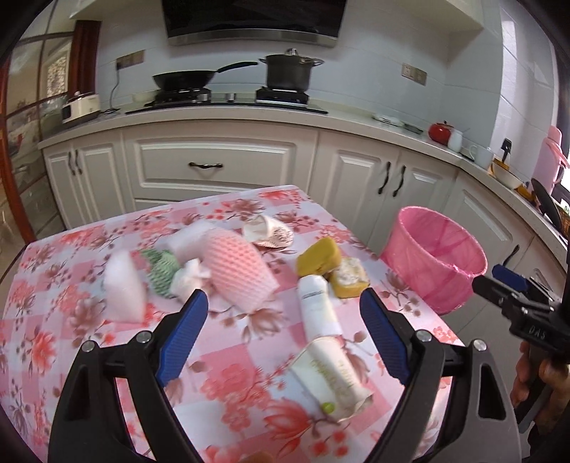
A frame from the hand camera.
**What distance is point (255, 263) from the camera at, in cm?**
27.5 cm or so.

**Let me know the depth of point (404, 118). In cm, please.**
Point (404, 118) sits about 104.8 cm away.

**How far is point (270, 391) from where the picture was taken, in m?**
0.194 m, roughly.

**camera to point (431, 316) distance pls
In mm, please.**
It's about 287 mm away.

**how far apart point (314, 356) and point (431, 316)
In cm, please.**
Looks like 22.8 cm.

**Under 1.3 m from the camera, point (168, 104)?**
Yes.

